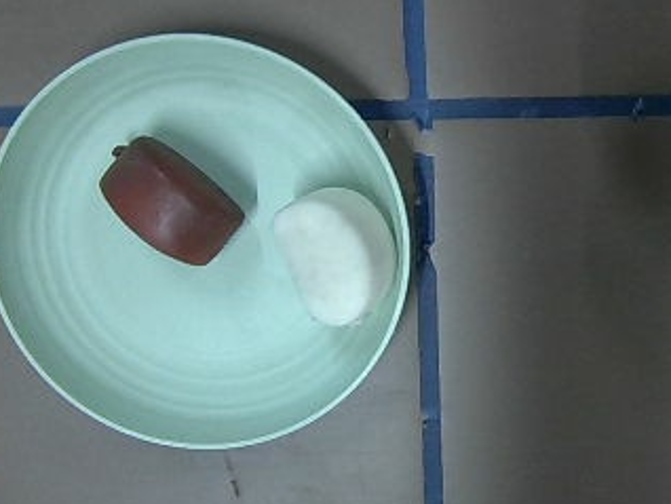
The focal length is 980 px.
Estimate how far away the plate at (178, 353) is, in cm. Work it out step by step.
Real size ≈ 19.7 cm
Edges: (45, 89), (349, 393)
Size in the image = sqrt((349 - 45)^2 + (393 - 89)^2) = 430 px
Distance = focal length * real size / size in the image = 980 * 19.7 / 430 = 44.9 cm
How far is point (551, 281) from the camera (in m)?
0.492
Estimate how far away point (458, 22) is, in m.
0.468
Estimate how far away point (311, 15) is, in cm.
46.7
